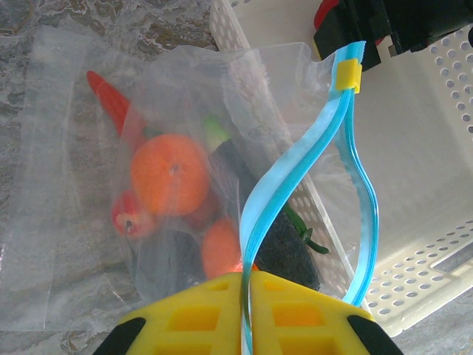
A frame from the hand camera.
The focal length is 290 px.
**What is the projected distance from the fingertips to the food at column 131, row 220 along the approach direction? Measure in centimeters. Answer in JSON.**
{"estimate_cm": 14.0}

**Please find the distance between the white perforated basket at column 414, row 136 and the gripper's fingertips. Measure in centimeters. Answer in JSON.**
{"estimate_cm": 33.4}

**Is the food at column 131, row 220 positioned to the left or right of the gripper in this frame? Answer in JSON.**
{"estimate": "left"}

